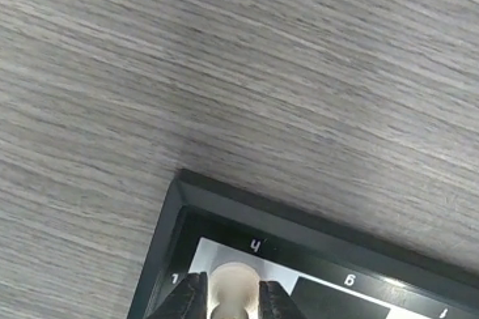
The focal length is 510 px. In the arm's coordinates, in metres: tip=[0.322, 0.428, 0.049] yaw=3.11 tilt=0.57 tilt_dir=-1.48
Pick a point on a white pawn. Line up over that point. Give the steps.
White pawn: at (233, 281)
Where the gripper would land: (230, 289)
Offset right in the image: about 0.000 m
Offset up in the image: about 0.000 m
Image right, in the arm's axes = (cos(yaw), sin(yaw)) = (cos(3.11), sin(3.11)) = (-1.000, 0.032)
Image up, in the arm's axes = (-sin(yaw), cos(yaw)) = (-0.032, -1.000)
Move = offset right * image right + offset up * image up = 0.000 * (-1.000, 0.032) + 0.000 * (-0.032, -1.000) = (0.000, 0.000) m
Goal = tip + move = (0.322, 0.428) + (0.000, 0.000) = (0.322, 0.428) m
Distance to move = sqrt(0.000^2 + 0.000^2) = 0.000 m
Lined up before moving (within 0.02 m)? 0.000 < 0.02, so yes
